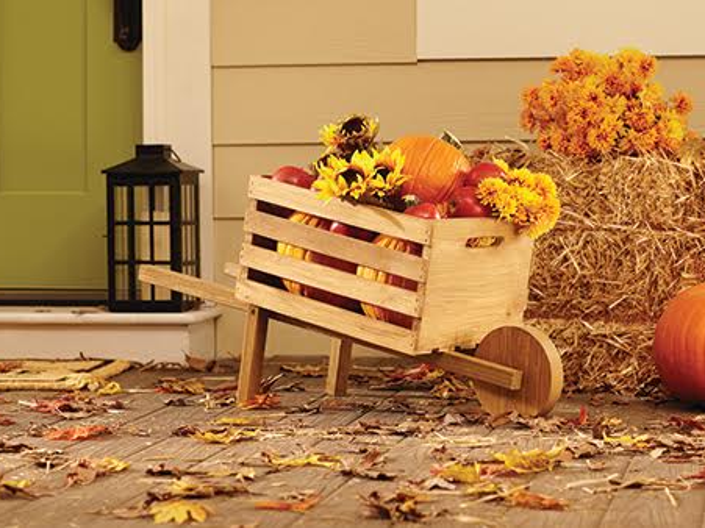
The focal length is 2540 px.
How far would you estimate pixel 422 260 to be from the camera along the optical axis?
5.04 metres

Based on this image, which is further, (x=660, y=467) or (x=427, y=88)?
(x=427, y=88)

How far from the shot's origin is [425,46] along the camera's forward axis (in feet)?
23.8

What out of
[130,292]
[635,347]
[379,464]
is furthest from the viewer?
[130,292]

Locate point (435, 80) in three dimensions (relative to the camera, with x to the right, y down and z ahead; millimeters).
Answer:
(237, -526, 7270)

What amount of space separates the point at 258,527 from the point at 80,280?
4356 mm

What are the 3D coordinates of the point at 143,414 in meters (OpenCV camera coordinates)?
(-0.44, 0.32, 5.39)

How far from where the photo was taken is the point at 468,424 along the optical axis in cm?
516

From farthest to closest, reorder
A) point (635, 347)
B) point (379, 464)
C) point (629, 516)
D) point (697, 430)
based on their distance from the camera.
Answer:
point (635, 347)
point (697, 430)
point (379, 464)
point (629, 516)

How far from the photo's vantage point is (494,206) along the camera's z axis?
527 cm

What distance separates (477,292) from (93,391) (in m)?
1.18

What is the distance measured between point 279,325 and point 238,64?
0.78 metres

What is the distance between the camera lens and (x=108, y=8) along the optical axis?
7615mm

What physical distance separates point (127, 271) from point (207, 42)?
0.73m

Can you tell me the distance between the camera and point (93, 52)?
7641 mm

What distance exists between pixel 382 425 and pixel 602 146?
4.36 ft

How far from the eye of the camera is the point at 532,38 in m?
7.19

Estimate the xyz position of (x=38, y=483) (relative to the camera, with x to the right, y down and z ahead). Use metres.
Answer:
(-0.49, 0.34, 3.97)

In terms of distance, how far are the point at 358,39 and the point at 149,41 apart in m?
0.62

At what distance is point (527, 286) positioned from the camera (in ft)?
18.5

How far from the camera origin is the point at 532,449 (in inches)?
180

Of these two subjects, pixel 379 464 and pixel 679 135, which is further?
pixel 679 135

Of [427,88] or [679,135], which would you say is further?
[427,88]
